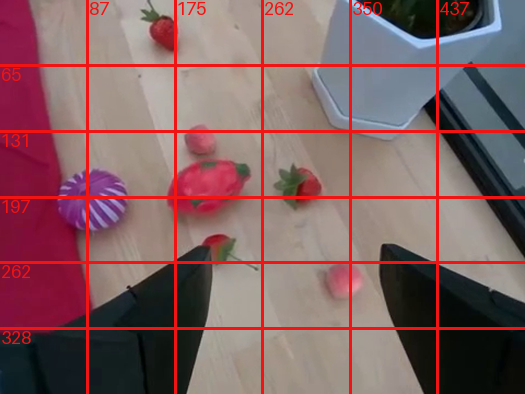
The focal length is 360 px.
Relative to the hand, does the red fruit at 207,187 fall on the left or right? Left
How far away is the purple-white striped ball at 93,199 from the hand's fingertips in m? 0.234 m
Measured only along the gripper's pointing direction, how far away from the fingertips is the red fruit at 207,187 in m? 0.192 m
